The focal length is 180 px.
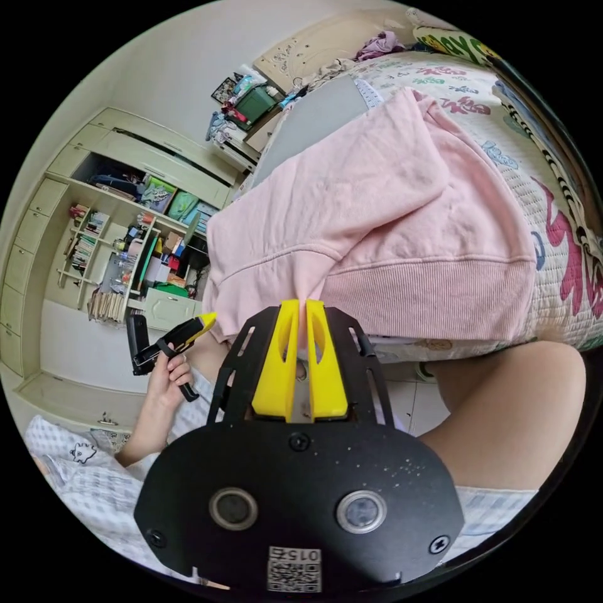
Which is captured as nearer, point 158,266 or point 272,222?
point 272,222

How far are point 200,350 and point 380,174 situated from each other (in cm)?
68.1

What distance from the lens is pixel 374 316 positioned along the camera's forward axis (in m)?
0.279

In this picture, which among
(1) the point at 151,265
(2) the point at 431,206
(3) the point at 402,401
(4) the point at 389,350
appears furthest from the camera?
(1) the point at 151,265

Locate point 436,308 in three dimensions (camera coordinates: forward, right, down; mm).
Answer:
(216, 190, -1)

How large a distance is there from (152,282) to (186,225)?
40.31 inches

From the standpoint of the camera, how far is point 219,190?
8.734ft

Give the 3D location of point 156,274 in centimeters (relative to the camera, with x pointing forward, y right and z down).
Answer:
(224.0, -233.4, -55.1)

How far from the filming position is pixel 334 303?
0.309 meters

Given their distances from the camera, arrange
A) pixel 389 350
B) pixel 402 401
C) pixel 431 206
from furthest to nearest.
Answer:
pixel 402 401 > pixel 389 350 > pixel 431 206

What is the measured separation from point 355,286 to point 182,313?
274.1 centimetres

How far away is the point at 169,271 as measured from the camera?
95.80 inches

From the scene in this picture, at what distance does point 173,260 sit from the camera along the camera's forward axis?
2488 mm

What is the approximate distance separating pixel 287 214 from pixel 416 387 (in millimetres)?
1008

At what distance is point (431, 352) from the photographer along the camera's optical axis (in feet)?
0.979

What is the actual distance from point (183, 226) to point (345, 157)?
296.0 cm

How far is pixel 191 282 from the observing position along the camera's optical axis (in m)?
2.927

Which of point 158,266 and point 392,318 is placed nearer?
point 392,318

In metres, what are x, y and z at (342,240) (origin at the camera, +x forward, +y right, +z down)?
(0.273, 0.061, -0.111)

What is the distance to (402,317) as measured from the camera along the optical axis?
0.822ft

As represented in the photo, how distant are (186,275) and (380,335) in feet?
10.806

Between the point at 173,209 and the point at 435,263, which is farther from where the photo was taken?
the point at 173,209

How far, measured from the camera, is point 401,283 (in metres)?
0.239
